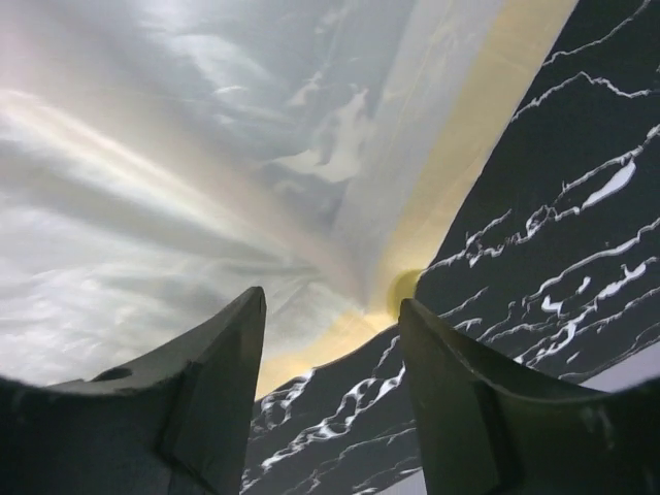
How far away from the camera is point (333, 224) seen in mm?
183

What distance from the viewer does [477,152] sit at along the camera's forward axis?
0.553 ft

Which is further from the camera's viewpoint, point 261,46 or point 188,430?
point 261,46

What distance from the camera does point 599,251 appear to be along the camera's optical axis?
0.693 ft

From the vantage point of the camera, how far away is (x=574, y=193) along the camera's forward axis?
0.19 m

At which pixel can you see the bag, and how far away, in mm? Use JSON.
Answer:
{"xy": [206, 155], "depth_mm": 157}

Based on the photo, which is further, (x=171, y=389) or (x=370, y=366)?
(x=370, y=366)

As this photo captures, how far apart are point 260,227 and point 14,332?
0.14 metres

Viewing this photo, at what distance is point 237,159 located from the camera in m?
0.16

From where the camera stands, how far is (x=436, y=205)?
0.600ft

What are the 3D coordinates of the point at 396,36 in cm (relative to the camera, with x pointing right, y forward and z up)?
(2.2, 13.8, 7.4)

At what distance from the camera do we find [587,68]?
15.2 centimetres

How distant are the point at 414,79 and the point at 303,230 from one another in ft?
0.25

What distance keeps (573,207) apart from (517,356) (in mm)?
112

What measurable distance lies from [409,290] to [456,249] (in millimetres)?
32

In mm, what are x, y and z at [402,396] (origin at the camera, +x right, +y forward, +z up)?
(47, 274, -98)

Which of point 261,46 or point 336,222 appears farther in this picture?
point 336,222

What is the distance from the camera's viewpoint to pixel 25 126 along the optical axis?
14.3 cm
